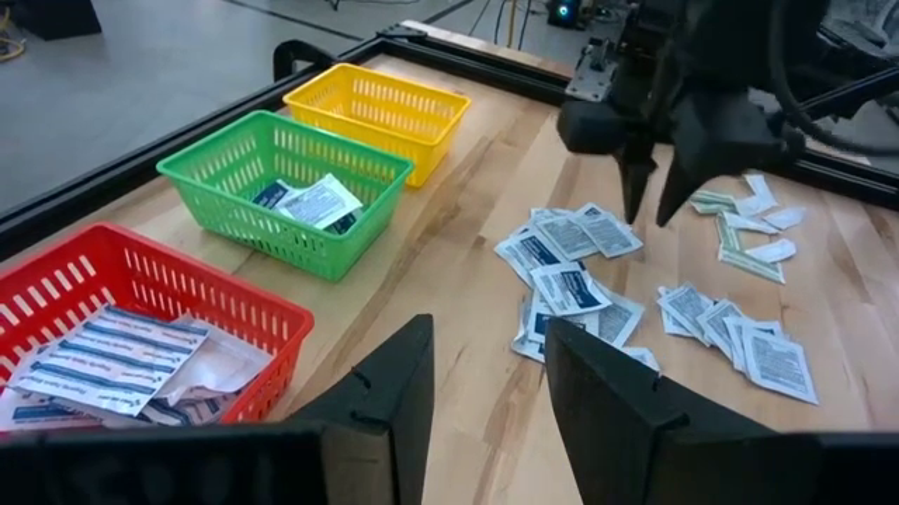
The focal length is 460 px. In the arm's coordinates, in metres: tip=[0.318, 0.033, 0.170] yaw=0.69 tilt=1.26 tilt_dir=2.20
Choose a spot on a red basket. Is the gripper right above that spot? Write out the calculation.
Red basket: pixel (107, 265)
Spot straight below the gripper: below the picture
Offset right in the picture ≈ -0.197 m
Offset up in the picture ≈ 0.133 m
Picture right, in the arm's axes = (cos(yaw), sin(yaw)) = (cos(0.69), sin(0.69)) = (0.771, 0.637)
Picture up, in the arm's axes = (-sin(yaw), cos(yaw)) = (-0.637, 0.771)
Move = offset right × picture right + offset up × picture up = -0.197 × (0.771, 0.637) + 0.133 × (-0.637, 0.771) = (-0.237, -0.023) m
New position = tip + move = (0.318, 0.033) + (-0.237, -0.023) = (0.081, 0.010) m
Distance to move = √((-0.237)² + (-0.023)²) = 0.238 m
Lined up (within 0.02 m)? 0.238 ≥ 0.02, so no
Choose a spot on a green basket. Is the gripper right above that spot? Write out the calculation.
Green basket: pixel (267, 147)
Spot straight below the gripper: below the picture
Offset right in the picture ≈ -0.154 m
Offset up in the picture ≈ 0.297 m
Picture right, in the arm's axes = (cos(yaw), sin(yaw)) = (cos(0.69), sin(0.69)) = (0.771, 0.637)
Picture up, in the arm's axes = (-sin(yaw), cos(yaw)) = (-0.637, 0.771)
Move = offset right × picture right + offset up × picture up = -0.154 × (0.771, 0.637) + 0.297 × (-0.637, 0.771) = (-0.308, 0.131) m
New position = tip + move = (0.318, 0.033) + (-0.308, 0.131) = (0.010, 0.164) m
Distance to move = √((-0.308)² + 0.131²) = 0.335 m
Lined up (within 0.02 m)? 0.335 ≥ 0.02, so no
